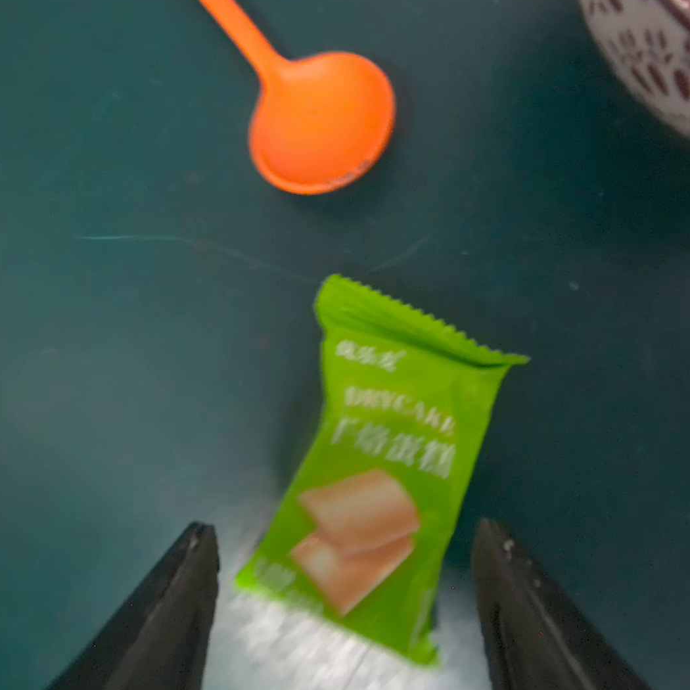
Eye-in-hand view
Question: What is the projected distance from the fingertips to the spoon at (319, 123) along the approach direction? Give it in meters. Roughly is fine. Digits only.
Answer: 0.07

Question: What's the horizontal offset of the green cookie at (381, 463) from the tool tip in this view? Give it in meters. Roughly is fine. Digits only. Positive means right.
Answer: 0.01

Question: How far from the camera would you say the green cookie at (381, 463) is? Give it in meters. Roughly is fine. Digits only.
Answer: 0.10

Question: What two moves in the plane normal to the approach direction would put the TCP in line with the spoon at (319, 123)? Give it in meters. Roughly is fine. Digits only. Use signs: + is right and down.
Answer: (0.00, -0.07)

